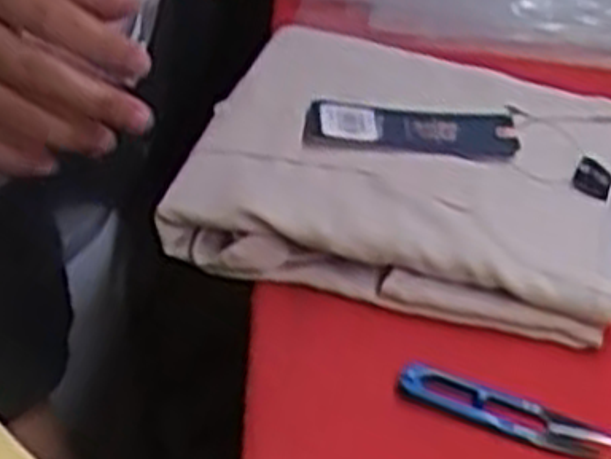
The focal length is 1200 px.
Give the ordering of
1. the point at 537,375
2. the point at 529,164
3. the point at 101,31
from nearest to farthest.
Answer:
the point at 101,31, the point at 537,375, the point at 529,164

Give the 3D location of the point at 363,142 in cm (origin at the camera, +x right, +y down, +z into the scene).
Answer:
(3.3, -4.9, 68.4)

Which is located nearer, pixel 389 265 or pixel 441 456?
pixel 441 456

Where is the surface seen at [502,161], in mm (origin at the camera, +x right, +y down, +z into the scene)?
(113, -39, 685)

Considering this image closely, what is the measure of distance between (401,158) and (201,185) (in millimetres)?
112

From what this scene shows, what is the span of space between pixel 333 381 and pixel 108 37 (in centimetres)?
19.5

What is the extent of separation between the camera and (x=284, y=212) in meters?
0.633

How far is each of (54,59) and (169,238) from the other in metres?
0.152

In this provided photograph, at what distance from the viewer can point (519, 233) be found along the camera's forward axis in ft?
2.051

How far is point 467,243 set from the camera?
0.618m

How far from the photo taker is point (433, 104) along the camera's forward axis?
2.343ft

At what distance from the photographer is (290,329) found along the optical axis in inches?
24.30

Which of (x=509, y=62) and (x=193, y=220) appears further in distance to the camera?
(x=509, y=62)

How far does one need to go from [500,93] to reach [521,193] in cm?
9.0

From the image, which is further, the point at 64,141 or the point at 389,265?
the point at 389,265

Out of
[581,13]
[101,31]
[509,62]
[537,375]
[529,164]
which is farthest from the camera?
[581,13]

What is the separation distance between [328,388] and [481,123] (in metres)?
0.199

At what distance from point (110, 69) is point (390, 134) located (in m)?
0.203

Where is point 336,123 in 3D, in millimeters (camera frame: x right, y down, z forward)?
(18, -61, 697)

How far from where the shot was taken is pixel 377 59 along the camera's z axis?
0.770m

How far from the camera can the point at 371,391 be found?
58.6 cm

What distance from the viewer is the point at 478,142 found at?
695 mm

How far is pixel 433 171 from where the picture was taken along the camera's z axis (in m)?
0.665
